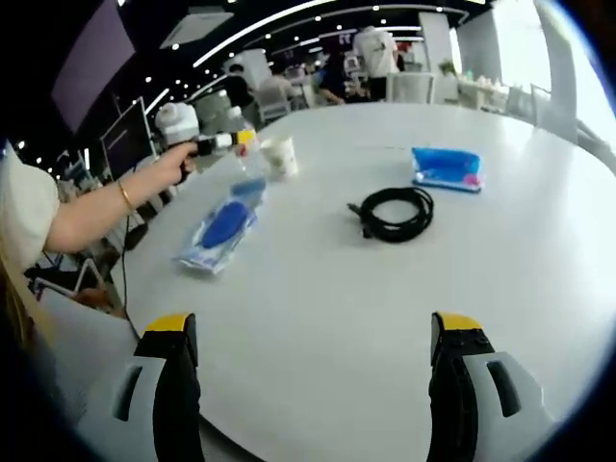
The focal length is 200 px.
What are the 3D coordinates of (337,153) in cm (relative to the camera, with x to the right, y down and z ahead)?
(5.9, -17.2, 45.4)

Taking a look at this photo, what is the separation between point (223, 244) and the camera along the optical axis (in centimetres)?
29.7

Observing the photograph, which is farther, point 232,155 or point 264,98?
point 264,98

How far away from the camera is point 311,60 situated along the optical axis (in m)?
2.846

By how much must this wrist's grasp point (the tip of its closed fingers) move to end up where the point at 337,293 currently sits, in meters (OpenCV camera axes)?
(0.015, 0.013, 0.076)

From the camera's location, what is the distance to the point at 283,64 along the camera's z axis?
8.240ft

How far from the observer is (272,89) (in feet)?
7.883

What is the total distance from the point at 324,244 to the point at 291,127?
669 millimetres

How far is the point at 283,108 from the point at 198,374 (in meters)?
3.091

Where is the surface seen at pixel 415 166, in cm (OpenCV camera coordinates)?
(17.1, -10.2, 29.8)

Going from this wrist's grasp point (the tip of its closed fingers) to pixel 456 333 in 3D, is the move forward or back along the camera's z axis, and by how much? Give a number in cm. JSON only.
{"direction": "back", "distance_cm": 6.2}

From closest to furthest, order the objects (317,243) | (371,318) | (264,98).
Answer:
(371,318), (317,243), (264,98)

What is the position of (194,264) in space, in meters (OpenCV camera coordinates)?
(-0.170, 0.054, 0.259)

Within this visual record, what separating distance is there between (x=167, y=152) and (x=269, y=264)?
0.248 meters

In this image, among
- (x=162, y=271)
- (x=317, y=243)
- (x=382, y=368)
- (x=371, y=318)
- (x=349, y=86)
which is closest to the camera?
(x=382, y=368)

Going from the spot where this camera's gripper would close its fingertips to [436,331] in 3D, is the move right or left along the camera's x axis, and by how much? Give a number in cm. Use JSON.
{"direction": "right", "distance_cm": 5.0}

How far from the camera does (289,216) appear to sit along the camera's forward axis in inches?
12.54

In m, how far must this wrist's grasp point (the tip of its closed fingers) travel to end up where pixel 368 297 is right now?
0.078

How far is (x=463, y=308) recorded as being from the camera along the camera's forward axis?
147mm

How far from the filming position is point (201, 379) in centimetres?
14.9

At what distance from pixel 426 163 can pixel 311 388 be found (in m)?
0.357

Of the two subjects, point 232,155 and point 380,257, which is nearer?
point 380,257

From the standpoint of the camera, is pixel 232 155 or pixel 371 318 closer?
pixel 371 318

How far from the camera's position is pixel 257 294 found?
225mm

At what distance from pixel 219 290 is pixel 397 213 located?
262 mm

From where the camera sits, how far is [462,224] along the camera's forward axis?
0.218 meters

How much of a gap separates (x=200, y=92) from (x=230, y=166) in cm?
514.0
